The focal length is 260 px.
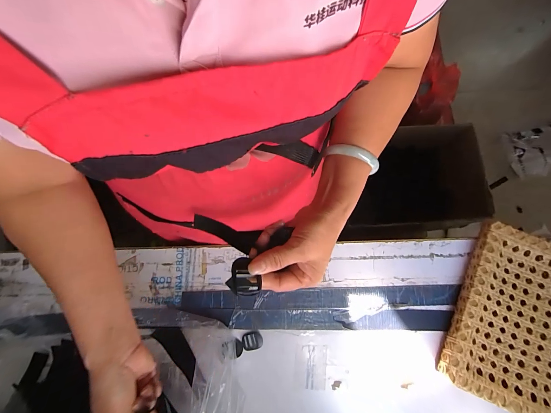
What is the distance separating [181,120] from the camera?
171 mm

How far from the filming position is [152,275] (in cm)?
51.8

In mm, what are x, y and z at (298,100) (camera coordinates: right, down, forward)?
(17, -81, 195)

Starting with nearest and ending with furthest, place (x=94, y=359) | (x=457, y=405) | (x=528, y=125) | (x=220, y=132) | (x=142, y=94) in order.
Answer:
(x=142, y=94)
(x=220, y=132)
(x=94, y=359)
(x=457, y=405)
(x=528, y=125)

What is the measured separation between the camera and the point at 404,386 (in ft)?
1.550

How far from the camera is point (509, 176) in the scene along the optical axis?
53.26 inches

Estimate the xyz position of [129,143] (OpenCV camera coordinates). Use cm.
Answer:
(-9.9, -4.2, 17.3)

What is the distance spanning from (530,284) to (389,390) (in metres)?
0.339

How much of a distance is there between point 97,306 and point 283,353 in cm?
33.8

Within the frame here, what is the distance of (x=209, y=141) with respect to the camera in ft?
0.604

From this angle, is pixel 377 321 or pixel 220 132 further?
pixel 377 321

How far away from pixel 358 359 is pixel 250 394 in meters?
0.211

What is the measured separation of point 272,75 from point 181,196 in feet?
0.575

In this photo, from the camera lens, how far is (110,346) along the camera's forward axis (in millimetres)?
294

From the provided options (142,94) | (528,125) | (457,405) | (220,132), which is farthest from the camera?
(528,125)

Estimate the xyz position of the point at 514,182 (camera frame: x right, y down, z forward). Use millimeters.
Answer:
(1242, -123, 1325)

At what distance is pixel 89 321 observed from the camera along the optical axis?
290 mm

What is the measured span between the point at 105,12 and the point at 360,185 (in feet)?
0.866

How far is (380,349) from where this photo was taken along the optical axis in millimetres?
487

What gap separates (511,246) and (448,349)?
0.775 ft

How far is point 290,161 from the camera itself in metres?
0.295

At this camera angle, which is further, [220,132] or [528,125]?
[528,125]

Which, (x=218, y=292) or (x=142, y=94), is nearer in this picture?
(x=142, y=94)
